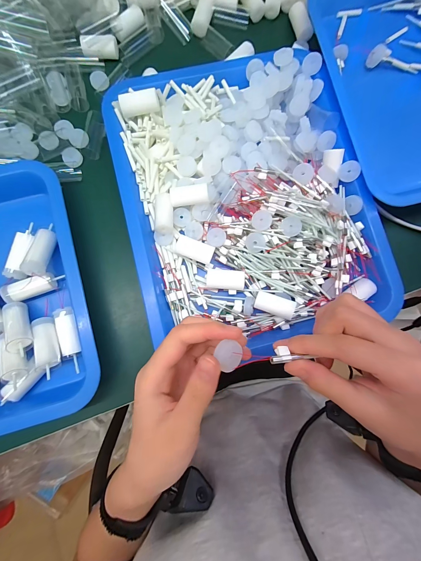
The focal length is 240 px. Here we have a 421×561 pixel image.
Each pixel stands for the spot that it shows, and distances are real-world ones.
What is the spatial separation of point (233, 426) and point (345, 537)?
7.20 inches

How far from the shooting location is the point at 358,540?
0.175m

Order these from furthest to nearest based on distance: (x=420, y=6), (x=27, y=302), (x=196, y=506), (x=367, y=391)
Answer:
(x=420, y=6) > (x=27, y=302) > (x=196, y=506) > (x=367, y=391)

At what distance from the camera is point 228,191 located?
27.4 cm

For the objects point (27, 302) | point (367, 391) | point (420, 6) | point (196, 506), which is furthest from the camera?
point (420, 6)

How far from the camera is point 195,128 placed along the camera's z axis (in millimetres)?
261

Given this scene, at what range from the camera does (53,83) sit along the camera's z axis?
0.284 metres

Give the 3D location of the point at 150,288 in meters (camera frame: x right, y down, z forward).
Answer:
(-0.060, 0.009, 0.240)

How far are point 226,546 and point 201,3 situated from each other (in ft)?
1.887

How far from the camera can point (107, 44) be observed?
29.2 centimetres

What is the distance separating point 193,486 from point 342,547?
127 mm

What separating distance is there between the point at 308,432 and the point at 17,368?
327mm

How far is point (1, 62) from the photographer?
26.6 centimetres

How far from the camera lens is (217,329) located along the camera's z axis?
156mm

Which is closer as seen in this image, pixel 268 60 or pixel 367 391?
pixel 367 391

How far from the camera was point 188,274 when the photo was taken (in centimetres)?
26.8

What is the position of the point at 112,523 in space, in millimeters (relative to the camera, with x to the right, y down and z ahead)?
(-85, 210, 208)

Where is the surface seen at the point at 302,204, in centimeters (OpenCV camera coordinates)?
(9.7, -8.0, 25.2)

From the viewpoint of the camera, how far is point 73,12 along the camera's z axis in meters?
0.282

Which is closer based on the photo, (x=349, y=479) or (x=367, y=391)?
(x=367, y=391)

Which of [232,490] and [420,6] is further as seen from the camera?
[420,6]

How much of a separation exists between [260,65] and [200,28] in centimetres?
11.1

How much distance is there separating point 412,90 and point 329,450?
0.439m
